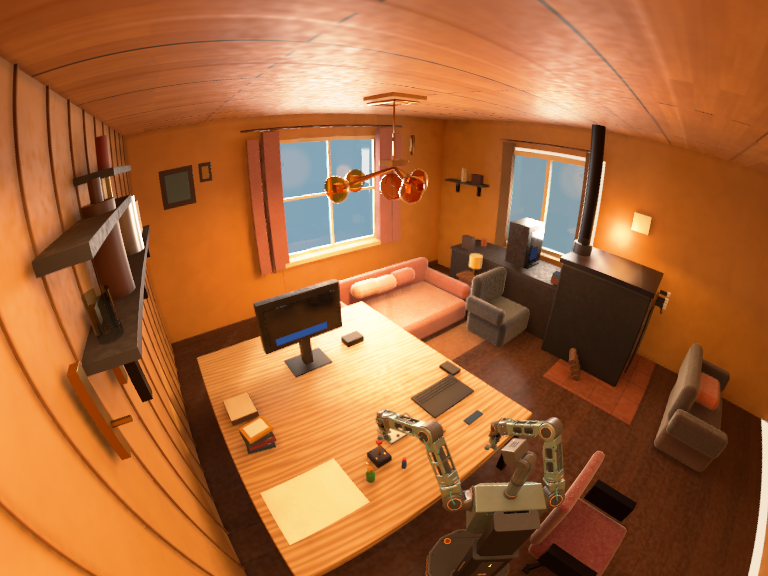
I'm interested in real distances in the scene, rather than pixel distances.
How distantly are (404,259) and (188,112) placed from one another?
4650 mm

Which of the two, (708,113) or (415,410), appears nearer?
(708,113)

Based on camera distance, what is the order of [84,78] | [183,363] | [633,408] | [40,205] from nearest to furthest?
[40,205] → [84,78] → [633,408] → [183,363]

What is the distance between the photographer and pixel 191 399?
3204 mm

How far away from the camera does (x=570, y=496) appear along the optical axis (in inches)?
50.97

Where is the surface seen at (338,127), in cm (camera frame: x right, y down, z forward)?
(-68.1, -240.2, 448.6)

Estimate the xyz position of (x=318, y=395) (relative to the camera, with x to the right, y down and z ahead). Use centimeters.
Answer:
(-51.1, 83.8, 243.5)

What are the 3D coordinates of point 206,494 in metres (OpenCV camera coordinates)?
(-1.423, 1.656, 2.000)

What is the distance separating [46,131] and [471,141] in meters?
5.801

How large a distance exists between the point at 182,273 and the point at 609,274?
17.353 ft

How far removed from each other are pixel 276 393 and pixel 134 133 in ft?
10.998

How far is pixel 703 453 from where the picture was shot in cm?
174.3

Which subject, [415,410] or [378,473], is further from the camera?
[415,410]

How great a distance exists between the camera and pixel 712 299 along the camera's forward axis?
272.0 cm

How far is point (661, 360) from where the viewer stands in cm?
348.4

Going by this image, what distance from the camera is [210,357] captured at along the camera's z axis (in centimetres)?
279.7

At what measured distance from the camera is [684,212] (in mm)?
2836

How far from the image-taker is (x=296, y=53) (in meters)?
1.150

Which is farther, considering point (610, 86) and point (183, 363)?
point (183, 363)

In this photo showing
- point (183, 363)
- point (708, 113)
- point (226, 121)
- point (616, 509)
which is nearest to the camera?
point (708, 113)

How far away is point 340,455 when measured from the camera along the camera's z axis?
1926mm

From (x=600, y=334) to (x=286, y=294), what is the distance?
3.486 m

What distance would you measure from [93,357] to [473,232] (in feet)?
19.362
